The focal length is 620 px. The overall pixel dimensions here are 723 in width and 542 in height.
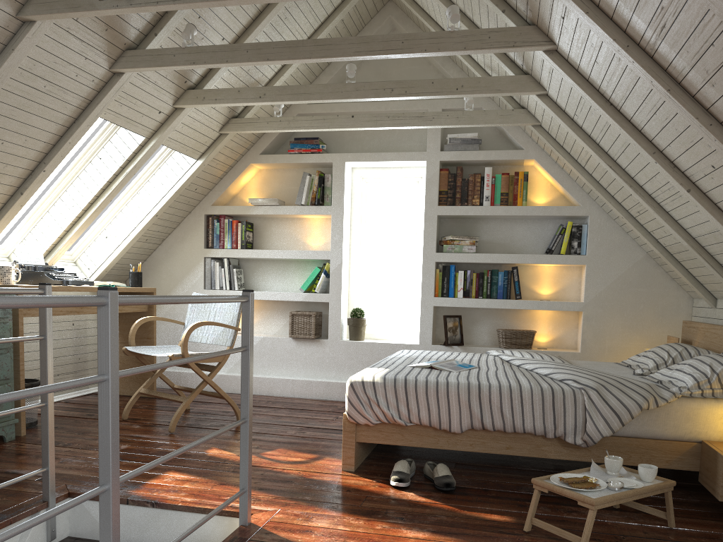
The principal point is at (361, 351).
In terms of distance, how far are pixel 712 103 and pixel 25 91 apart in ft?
9.12

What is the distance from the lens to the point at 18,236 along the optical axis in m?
3.92

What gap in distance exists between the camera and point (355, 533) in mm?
2144

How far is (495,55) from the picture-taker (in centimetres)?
326

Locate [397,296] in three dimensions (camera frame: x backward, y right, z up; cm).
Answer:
(-495, 28, 44)

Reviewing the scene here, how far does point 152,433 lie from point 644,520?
8.25 feet

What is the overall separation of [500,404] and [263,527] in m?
1.11

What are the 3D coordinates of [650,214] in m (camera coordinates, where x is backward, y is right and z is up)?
(-3.40, 1.58, 0.75)

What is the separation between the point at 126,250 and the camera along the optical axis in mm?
4577

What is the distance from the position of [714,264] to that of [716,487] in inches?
51.2

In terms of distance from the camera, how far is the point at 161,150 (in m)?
4.31

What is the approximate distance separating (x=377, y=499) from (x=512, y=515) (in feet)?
1.75

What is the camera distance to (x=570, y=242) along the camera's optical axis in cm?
441

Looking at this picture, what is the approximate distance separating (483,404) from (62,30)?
243 cm

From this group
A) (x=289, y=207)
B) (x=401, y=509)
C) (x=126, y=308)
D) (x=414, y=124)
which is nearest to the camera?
(x=401, y=509)

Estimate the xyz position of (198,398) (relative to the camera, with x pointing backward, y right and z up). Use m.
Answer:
(-4.59, -1.20, -0.35)

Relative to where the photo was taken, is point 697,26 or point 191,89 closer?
point 697,26

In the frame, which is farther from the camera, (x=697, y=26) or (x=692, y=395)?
(x=692, y=395)

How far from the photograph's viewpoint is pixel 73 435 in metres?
3.37

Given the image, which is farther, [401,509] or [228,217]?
[228,217]

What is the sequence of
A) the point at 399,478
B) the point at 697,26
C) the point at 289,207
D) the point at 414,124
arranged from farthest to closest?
the point at 289,207
the point at 414,124
the point at 399,478
the point at 697,26

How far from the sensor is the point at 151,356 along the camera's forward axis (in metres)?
4.54

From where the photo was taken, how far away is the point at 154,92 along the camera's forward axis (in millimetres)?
3427
